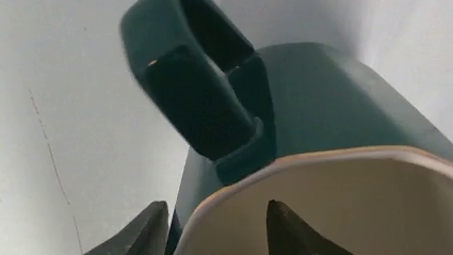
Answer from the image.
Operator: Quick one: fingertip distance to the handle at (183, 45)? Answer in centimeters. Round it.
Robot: 7 centimeters
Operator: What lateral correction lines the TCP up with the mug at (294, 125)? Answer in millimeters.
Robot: right: 18 millimeters
